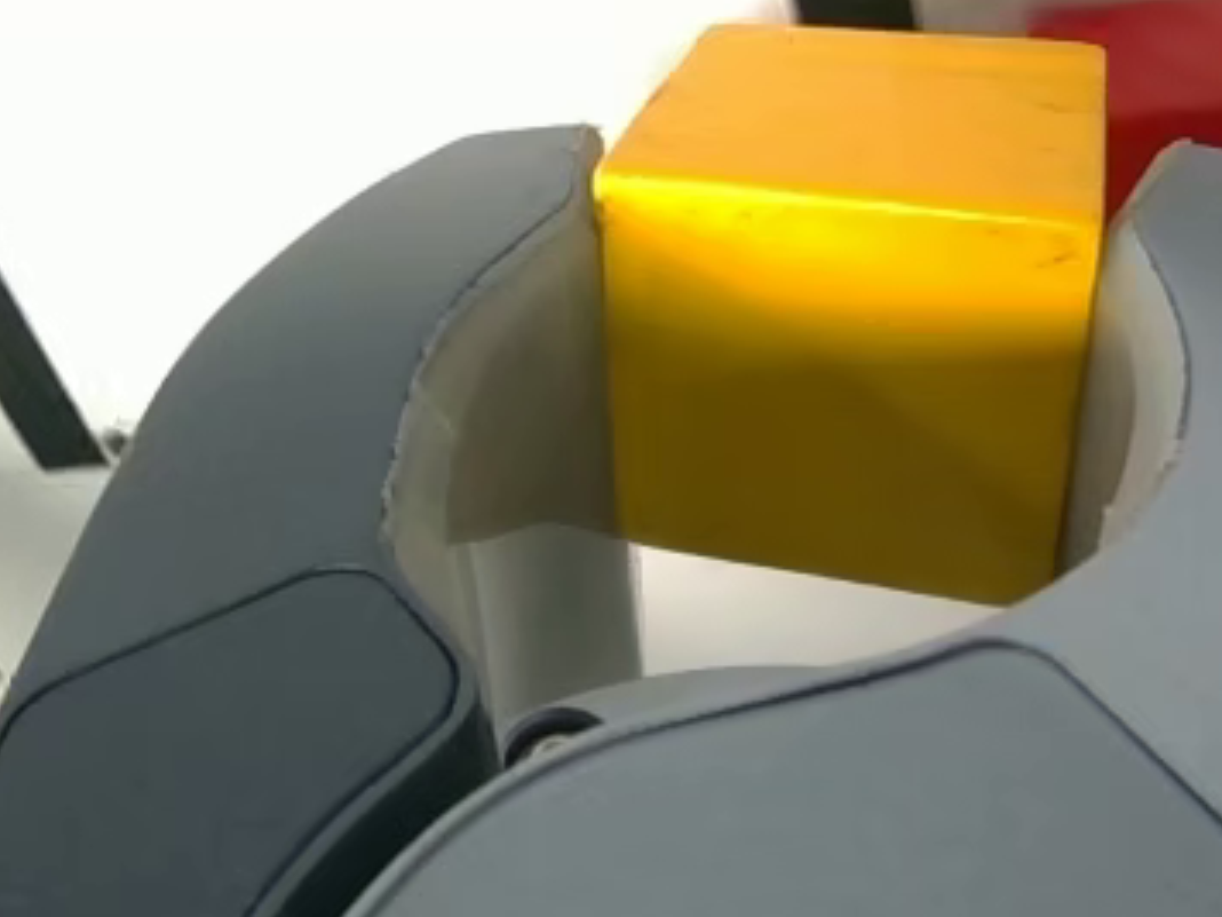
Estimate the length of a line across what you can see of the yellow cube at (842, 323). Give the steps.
Actual span ≈ 5.0 cm
Opposite edges: (830, 574), (858, 32)
Apparent span = √((858 − 830)² + (574 − 32)²) = 543 px
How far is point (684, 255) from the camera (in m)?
0.11
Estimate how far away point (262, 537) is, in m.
0.08
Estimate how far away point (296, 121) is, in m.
0.24
